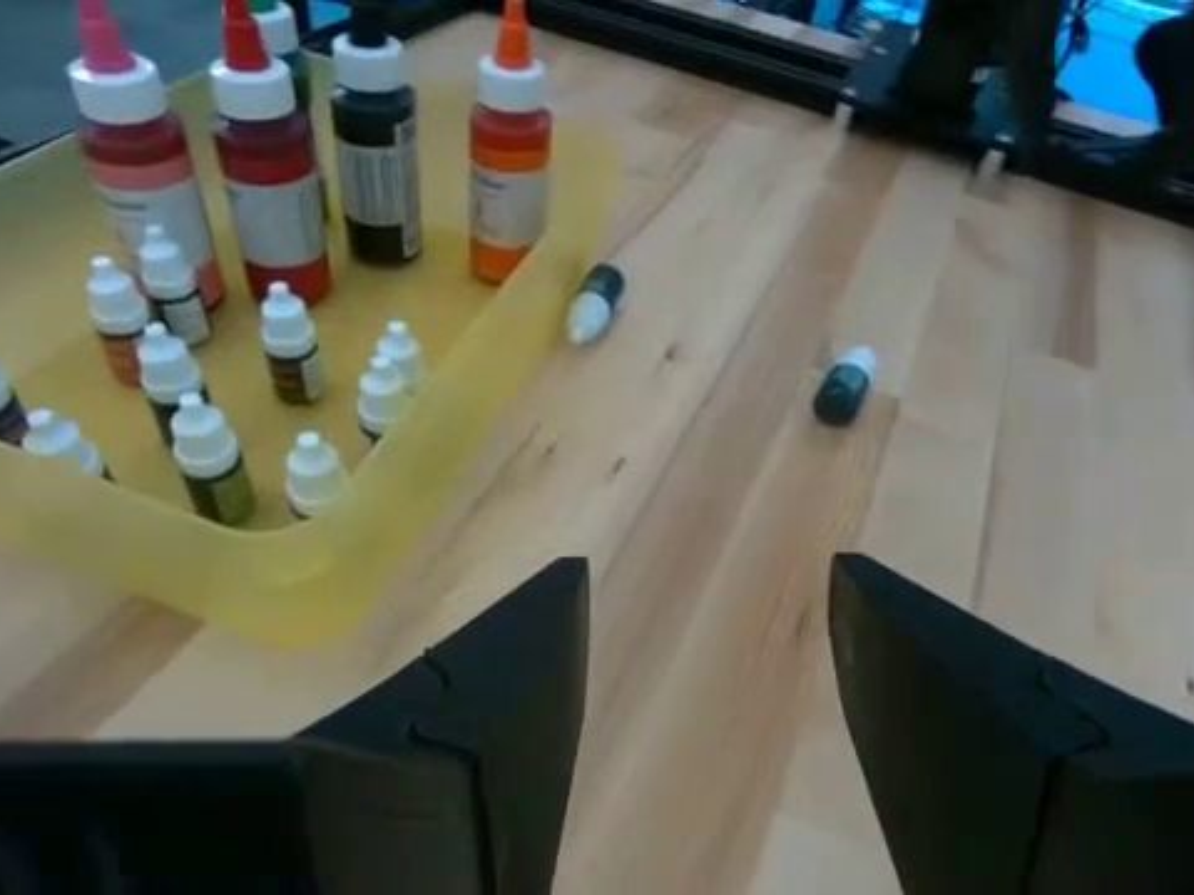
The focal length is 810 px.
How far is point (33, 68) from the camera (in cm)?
234.2
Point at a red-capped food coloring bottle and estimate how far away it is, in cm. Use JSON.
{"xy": [264, 125], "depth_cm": 29.4}
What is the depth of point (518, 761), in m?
0.070
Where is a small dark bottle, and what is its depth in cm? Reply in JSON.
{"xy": [374, 98], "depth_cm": 32.4}
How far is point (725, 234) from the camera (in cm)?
45.0
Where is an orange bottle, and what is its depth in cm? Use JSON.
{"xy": [513, 123], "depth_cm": 32.5}
